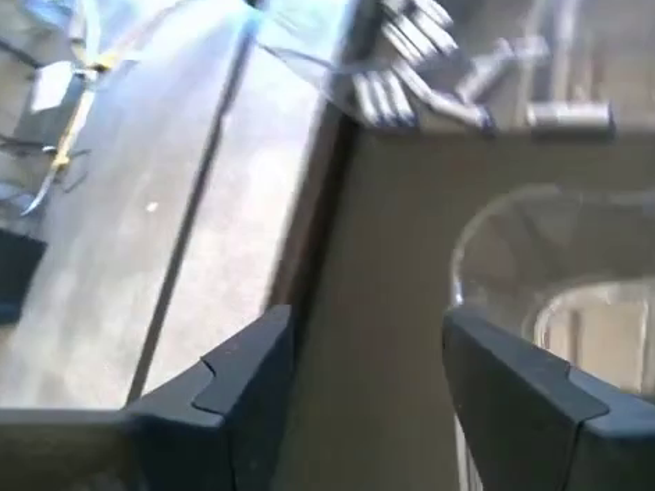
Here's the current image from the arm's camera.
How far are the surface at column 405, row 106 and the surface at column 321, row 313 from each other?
16.5cm
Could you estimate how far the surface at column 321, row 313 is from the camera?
32.0cm
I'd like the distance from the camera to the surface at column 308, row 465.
28.9cm
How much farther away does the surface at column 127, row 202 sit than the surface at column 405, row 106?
186.6cm
